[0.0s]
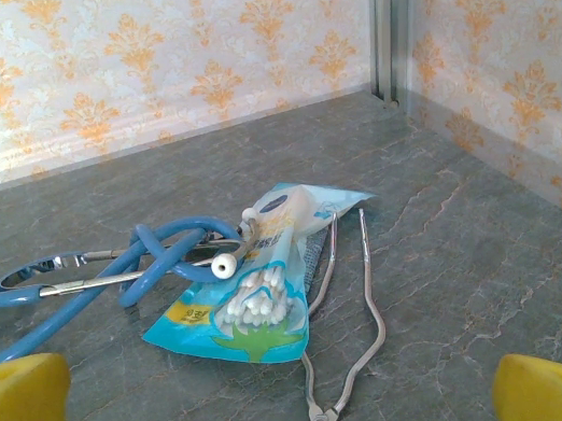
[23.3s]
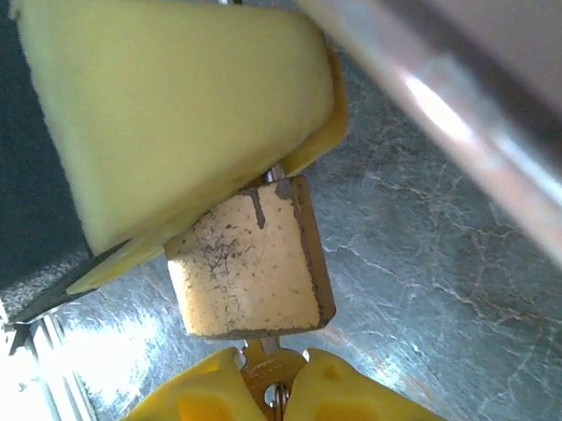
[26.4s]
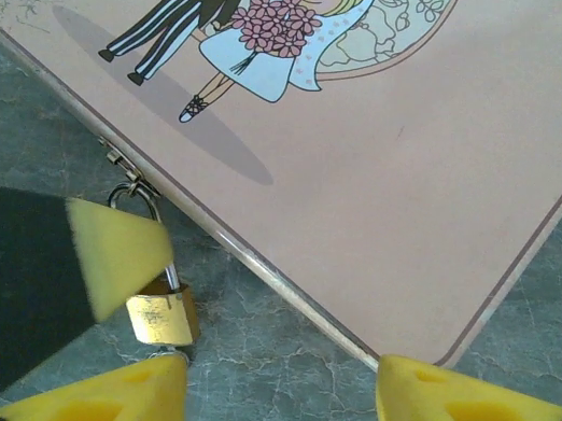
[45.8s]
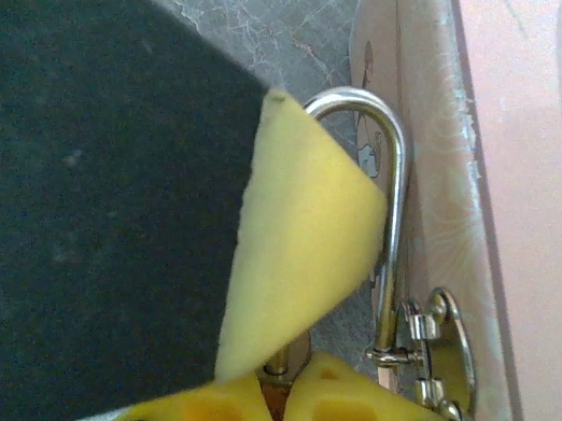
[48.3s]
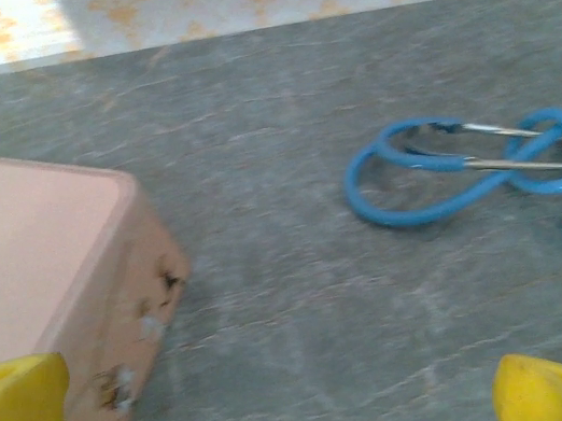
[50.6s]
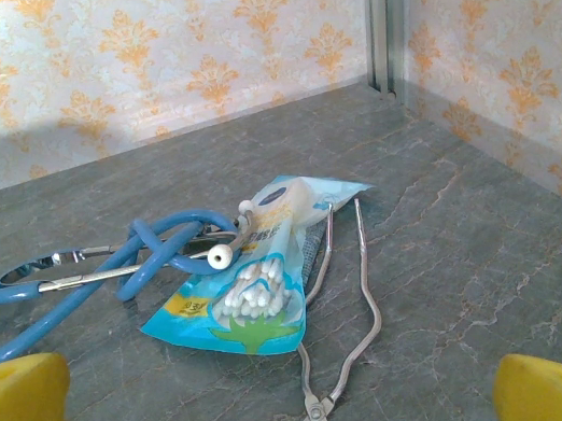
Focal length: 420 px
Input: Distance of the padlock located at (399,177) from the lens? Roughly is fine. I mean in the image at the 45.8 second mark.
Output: about 8 cm
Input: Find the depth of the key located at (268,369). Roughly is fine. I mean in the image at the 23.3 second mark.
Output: about 8 cm
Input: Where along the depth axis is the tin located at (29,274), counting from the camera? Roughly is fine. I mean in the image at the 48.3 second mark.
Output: about 18 cm
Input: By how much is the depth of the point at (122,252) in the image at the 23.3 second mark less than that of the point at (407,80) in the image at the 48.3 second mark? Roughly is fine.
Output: 28 cm
